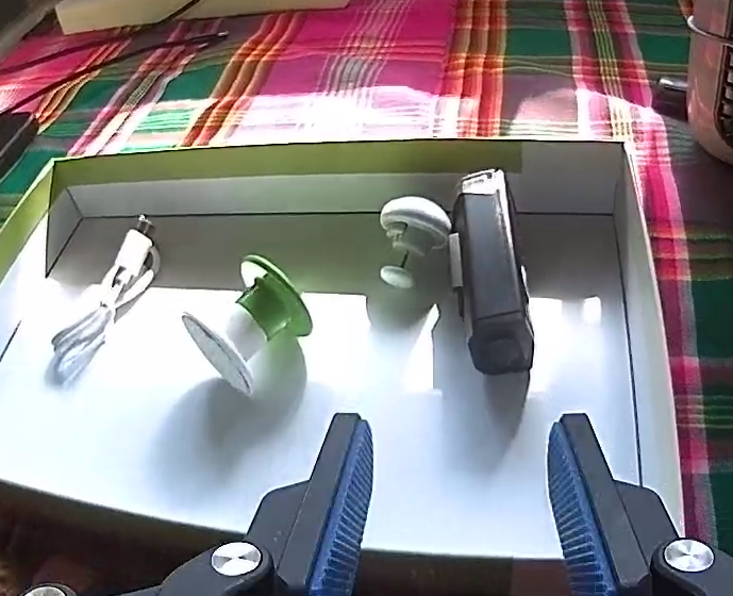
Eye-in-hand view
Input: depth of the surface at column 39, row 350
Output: roughly 9.4 in
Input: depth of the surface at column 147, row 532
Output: roughly 6.2 in
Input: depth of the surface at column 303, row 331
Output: roughly 8.5 in
